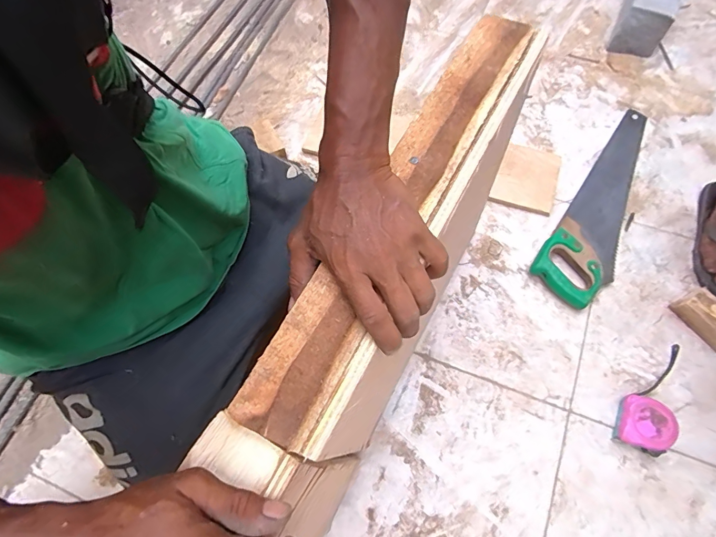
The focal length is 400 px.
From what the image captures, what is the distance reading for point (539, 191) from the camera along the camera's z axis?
2.601ft

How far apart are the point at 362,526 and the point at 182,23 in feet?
4.148

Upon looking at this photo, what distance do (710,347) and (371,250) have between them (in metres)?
0.705

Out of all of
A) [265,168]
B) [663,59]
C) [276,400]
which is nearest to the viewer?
[276,400]

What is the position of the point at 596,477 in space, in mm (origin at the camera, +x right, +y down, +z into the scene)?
(369, 324, 588)

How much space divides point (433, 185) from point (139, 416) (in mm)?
385

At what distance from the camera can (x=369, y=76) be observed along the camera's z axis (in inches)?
11.16

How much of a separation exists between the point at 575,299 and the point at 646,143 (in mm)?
440

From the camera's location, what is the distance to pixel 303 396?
0.894 ft

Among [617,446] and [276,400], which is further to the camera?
[617,446]

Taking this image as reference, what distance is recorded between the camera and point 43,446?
66.4cm

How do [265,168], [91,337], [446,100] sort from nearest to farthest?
[446,100] < [91,337] < [265,168]

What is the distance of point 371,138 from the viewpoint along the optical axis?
0.980ft

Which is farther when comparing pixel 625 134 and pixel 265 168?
pixel 625 134

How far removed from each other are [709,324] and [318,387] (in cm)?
72.0

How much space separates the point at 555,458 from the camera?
23.75 inches

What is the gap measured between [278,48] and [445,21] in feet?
1.486

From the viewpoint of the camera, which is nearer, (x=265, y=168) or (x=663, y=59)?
(x=265, y=168)

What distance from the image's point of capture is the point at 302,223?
1.015 feet

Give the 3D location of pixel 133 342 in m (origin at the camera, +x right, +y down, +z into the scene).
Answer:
(-0.244, 0.082, 0.448)

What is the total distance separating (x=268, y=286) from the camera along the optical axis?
523mm

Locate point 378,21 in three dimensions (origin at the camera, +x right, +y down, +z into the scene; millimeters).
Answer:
(15, -171, 278)

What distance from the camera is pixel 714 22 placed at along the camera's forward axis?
98.2cm
